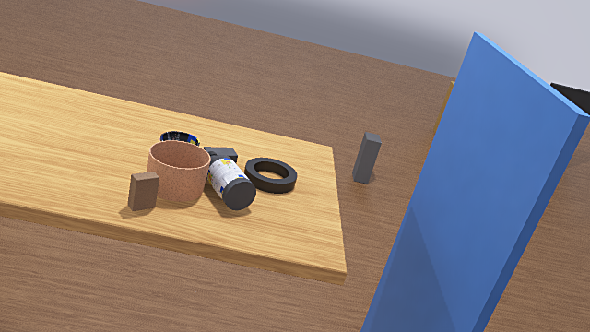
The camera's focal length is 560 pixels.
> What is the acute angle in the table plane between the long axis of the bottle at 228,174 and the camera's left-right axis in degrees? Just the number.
60
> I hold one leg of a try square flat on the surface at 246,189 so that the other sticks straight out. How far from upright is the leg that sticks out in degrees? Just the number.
90
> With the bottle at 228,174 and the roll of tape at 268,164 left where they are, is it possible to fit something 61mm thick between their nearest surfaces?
no
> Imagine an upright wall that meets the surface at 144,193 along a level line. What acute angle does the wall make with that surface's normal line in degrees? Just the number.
90
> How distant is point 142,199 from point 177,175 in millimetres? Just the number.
75
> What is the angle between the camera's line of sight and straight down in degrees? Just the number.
65
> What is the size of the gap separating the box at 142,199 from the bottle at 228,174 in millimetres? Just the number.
118
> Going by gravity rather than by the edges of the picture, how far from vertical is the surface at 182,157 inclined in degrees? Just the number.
2
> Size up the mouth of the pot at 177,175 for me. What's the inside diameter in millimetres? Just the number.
108
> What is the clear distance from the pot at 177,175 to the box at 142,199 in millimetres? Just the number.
22
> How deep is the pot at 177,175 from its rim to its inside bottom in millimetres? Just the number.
68
